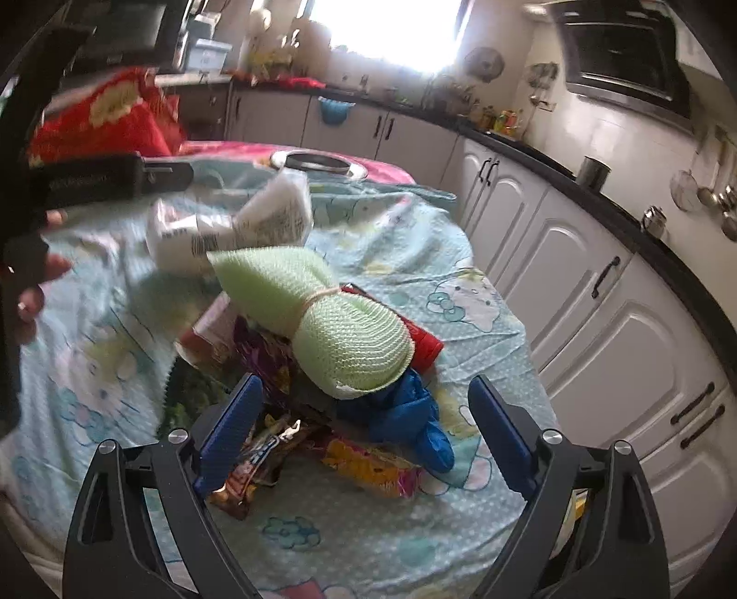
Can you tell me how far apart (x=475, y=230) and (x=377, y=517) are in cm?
126.4

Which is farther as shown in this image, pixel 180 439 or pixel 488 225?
pixel 488 225

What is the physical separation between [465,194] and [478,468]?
53.79 inches

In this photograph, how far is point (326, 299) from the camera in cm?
16.2

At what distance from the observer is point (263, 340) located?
0.17 meters

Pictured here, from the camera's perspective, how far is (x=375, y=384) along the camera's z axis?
0.442 feet

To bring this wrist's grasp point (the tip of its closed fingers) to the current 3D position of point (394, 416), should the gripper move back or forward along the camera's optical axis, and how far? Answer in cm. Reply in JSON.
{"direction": "forward", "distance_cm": 2.1}

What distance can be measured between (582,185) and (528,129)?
0.95m

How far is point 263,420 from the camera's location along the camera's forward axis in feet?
0.46

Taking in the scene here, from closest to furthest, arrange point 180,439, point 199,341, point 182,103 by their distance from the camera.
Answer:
point 180,439, point 199,341, point 182,103

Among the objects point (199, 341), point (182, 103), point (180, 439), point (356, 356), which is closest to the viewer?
point (180, 439)

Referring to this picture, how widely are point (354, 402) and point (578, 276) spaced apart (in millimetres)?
767

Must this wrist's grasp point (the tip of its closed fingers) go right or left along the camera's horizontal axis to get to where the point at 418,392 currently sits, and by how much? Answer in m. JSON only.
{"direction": "right", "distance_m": 0.032}

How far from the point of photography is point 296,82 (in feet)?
3.58

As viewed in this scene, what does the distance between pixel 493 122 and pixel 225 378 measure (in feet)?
7.15

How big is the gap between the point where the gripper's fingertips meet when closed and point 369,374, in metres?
0.005

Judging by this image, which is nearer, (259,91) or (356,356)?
(356,356)

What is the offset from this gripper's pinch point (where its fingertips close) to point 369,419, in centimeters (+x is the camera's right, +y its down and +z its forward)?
(0.1, 3.0, 2.4)

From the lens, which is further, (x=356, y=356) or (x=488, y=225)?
(x=488, y=225)

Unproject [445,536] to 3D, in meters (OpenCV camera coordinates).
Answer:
(0.048, 0.142, 0.123)

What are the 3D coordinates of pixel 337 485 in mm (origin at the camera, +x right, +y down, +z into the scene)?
(-17, 106, 139)

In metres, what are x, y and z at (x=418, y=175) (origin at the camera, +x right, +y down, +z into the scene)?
(0.303, -0.738, 1.506)

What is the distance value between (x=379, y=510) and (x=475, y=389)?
0.10 meters

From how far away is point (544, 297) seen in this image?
2.478 feet

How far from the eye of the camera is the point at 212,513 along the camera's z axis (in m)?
0.10

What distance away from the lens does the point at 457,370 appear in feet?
0.76

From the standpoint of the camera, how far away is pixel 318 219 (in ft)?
1.16
